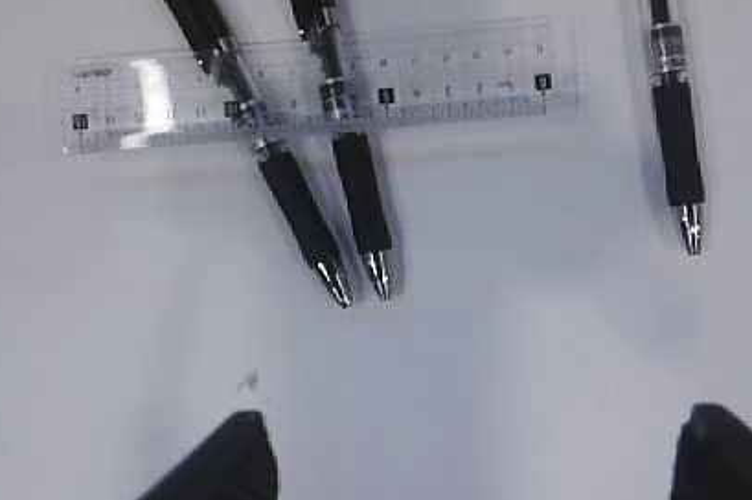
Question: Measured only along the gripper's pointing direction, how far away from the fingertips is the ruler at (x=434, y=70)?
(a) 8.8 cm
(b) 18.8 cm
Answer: (b) 18.8 cm

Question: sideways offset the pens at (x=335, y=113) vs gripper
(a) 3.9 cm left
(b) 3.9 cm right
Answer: (a) 3.9 cm left

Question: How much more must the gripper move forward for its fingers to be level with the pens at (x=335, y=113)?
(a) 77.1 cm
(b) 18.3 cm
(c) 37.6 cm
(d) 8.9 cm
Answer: (b) 18.3 cm

